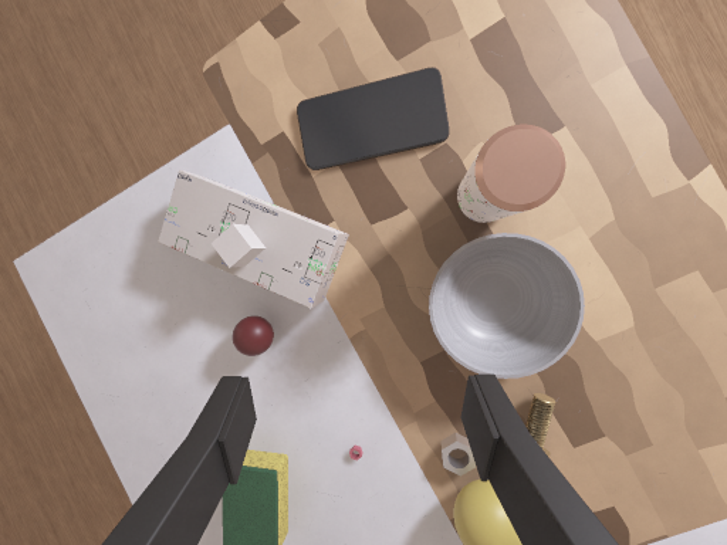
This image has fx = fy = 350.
Between the ball near x=253, y=335 and the can near x=511, y=173, how far is it? A rough figure will do. Spell it out.
twenty-eight centimetres
Quick one: depth of the bolt near x=540, y=417? A rough figure will do. Spell it out.
thirty-three centimetres
So how far away from us is the box near x=284, y=237 in this picture? A rough figure will do. Spell it out.
thirty-four centimetres
Give me the depth of the cube near x=237, y=246. A rough figure will do. Spell it out.
thirty-two centimetres
distance camera the bowl near x=506, y=305
A rough figure will do. Spell it out.
thirty-five centimetres
Judge whether the nut near x=453, y=461 lies more than 80 centimetres away from the camera. Answer yes or no.
no
If I'm looking through this camera, how far away is the can near x=511, y=173? A rough figure will do. Spell it out.
twenty-two centimetres
